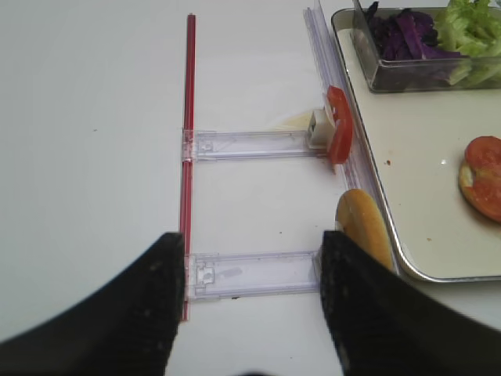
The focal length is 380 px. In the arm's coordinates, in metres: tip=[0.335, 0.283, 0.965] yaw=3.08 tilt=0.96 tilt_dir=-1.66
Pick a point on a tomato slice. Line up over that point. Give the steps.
Tomato slice: pixel (338, 135)
Where the gripper would land: (241, 356)
Gap right in the picture ~ 0.090 m
Gap up in the picture ~ 0.182 m
Picture right, in the arm's axes = (cos(yaw), sin(yaw)) = (cos(3.08), sin(3.08)) = (-0.998, 0.062)
Picture up, in the arm's axes = (-sin(yaw), cos(yaw)) = (-0.062, -0.998)
Move = gap right * picture right + gap up * picture up = 0.090 * (-0.998, 0.062) + 0.182 * (-0.062, -0.998) = (-0.101, -0.176) m
Target = tip + move = (0.335, 0.283) + (-0.101, -0.176) = (0.234, 0.107) m
Distance to move = sqrt((-0.101)**2 + (-0.176)**2) = 0.203 m
Lined up before the move (within 0.02 m)? 0.203 >= 0.02, so no
